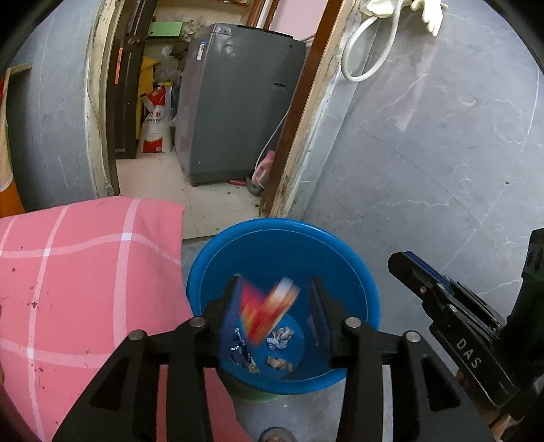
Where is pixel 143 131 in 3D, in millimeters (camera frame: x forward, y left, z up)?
(1118, 889, 670)

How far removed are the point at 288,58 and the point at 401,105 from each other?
627 millimetres

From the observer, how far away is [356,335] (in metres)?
0.067

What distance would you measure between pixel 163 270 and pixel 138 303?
0.043 m

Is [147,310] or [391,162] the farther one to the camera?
[391,162]

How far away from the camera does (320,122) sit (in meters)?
0.678

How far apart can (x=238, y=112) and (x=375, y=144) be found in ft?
2.096

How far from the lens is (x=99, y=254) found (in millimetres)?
130

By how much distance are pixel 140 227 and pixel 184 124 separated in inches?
40.87

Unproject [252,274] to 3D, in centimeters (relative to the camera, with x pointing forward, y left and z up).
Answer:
(41.2, 4.1, -9.1)

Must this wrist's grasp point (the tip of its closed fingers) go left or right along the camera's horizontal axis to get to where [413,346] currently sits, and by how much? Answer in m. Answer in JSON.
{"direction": "right", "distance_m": 0.053}

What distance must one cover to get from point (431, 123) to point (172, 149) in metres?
1.513

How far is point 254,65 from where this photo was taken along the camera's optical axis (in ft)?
2.398

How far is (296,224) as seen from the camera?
0.357m

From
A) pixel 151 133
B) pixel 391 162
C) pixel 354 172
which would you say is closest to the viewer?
pixel 391 162

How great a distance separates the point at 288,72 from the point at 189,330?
112.0cm

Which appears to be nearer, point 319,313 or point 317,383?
point 319,313

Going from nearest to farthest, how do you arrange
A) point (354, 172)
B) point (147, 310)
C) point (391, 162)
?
1. point (147, 310)
2. point (391, 162)
3. point (354, 172)

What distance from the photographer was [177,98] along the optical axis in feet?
3.622

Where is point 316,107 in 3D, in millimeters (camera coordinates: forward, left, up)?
(637, -153, 429)

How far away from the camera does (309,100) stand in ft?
2.088

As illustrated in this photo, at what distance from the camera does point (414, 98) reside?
42.6 cm

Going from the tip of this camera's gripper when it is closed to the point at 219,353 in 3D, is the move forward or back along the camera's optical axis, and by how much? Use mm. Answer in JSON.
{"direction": "back", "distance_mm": 65}

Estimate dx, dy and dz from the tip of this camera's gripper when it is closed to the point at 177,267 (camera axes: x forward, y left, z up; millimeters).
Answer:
(47, 88, -1)

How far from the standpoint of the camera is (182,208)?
0.224m

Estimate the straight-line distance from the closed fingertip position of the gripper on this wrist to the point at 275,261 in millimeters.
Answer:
270
